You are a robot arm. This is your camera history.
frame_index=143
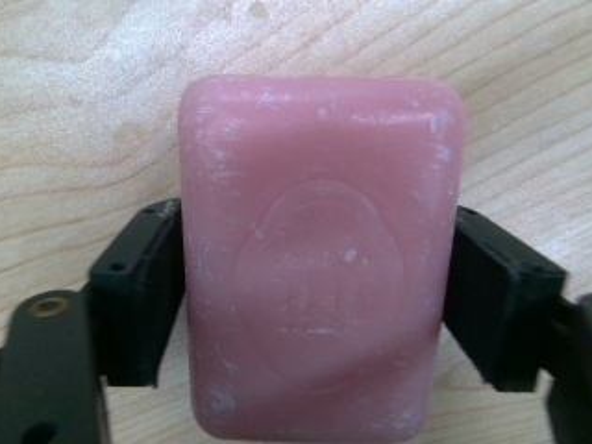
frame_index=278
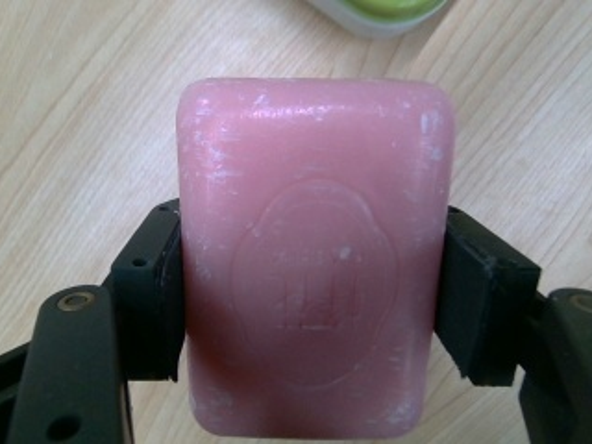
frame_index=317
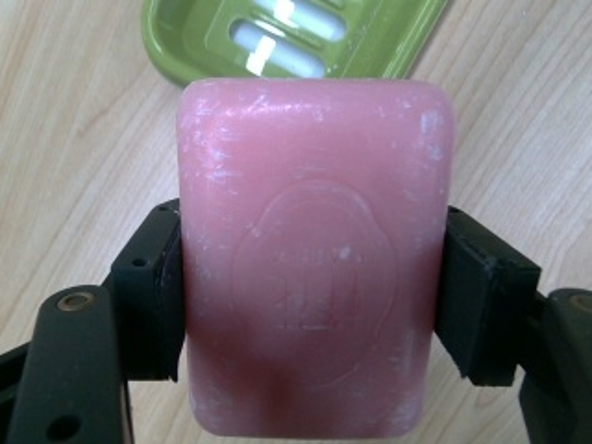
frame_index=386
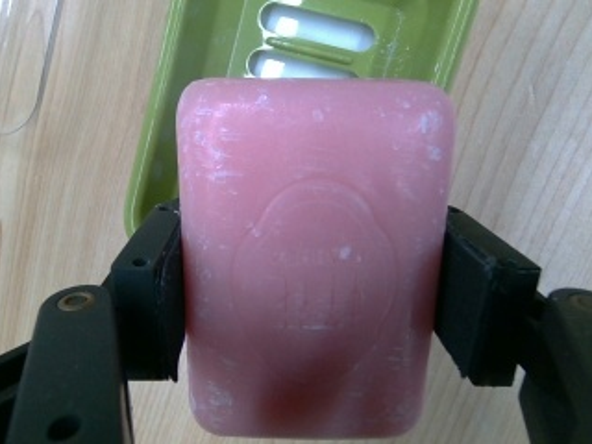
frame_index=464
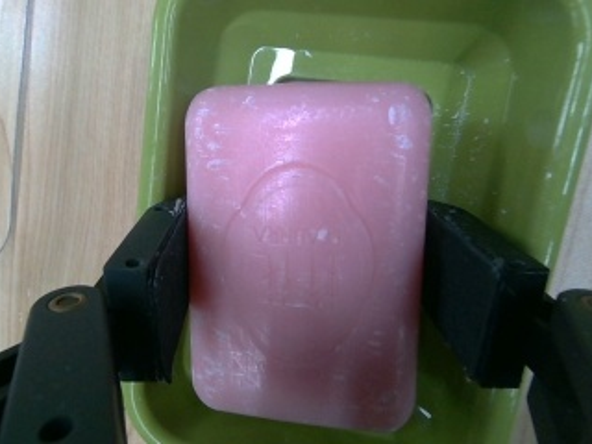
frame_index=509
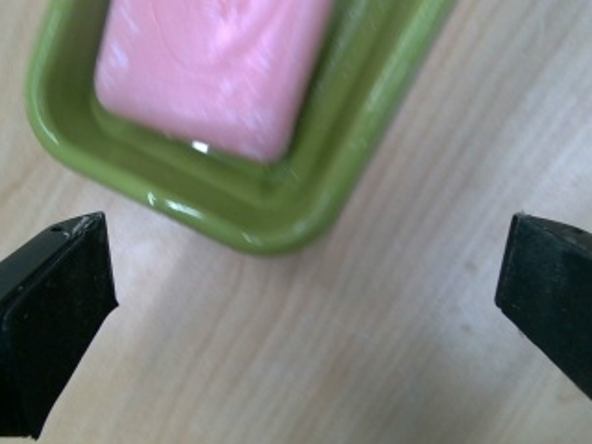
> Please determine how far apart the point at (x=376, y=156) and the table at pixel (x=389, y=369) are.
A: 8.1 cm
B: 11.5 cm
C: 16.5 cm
A
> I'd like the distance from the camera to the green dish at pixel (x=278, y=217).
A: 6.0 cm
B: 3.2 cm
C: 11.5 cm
C
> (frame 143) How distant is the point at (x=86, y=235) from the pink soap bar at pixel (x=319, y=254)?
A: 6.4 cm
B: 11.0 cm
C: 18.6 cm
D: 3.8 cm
A
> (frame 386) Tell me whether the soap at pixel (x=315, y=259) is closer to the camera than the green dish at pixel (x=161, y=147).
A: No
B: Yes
B
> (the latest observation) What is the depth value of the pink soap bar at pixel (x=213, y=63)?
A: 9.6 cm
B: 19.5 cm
A
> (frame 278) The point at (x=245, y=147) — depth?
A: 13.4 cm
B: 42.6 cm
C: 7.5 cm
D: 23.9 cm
C
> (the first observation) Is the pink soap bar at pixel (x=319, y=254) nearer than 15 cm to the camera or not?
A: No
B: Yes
B
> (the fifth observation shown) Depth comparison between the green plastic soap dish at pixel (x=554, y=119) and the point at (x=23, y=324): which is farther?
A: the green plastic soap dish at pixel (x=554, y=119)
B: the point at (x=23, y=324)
B
